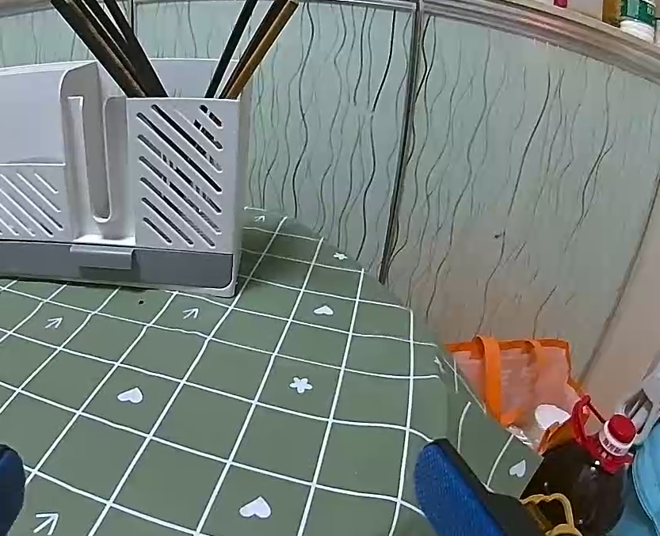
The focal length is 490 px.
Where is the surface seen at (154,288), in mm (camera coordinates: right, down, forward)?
(-145, 16, 387)

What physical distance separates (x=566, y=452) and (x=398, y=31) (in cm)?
60.8

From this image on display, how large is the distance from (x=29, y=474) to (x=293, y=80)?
0.65m

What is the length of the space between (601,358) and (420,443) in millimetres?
686

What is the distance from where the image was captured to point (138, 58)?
320mm

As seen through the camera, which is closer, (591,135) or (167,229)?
(167,229)

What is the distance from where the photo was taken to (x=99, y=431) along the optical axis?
24.6 cm

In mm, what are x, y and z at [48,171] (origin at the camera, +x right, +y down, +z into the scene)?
(-213, -81, 329)

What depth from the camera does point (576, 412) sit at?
537mm

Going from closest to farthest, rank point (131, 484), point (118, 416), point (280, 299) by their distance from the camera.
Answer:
point (131, 484) < point (118, 416) < point (280, 299)

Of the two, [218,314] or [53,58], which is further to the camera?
[53,58]

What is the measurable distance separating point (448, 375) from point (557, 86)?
1.725ft

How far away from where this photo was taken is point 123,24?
0.31 metres

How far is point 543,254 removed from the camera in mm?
752

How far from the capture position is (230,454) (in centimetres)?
25.5

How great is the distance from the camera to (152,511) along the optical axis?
0.688 feet

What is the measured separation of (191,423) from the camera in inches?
10.53

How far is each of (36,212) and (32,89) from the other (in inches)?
4.10

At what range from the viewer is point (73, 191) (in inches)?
13.58

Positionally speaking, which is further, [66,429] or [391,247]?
[391,247]

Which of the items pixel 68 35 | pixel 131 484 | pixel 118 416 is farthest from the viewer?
pixel 68 35

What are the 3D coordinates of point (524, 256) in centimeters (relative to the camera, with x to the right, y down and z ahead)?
(32.1, -2.5, 75.8)

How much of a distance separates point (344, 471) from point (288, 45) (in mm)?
626
